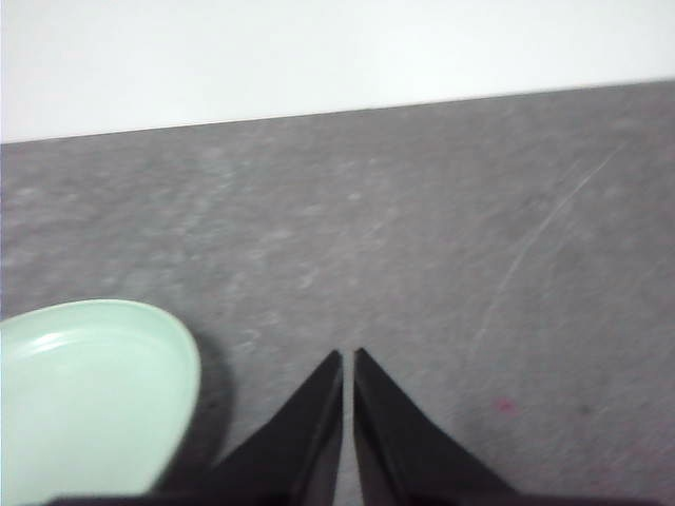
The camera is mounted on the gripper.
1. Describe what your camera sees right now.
I see a mottled grey surface with a pale green, plate-like dish partly in view at the lower left. The dark tips of my gripper reach in from the bottom, and there is a small pinkish-red spot on the surface to their right. A bright white area runs across the top.
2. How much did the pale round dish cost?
I can't tell its price from a photo.
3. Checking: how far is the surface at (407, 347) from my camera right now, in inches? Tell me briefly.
The surface at (407, 347) sits 11.5 in from the camera.
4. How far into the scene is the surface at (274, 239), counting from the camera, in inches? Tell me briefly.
Measured from the camera, the surface at (274, 239) is 16.7 in away.
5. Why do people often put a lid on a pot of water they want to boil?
To trap heat so it boils faster.
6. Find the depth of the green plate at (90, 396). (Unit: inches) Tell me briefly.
Looking through the camera, the green plate at (90, 396) is about 11.4 in away.
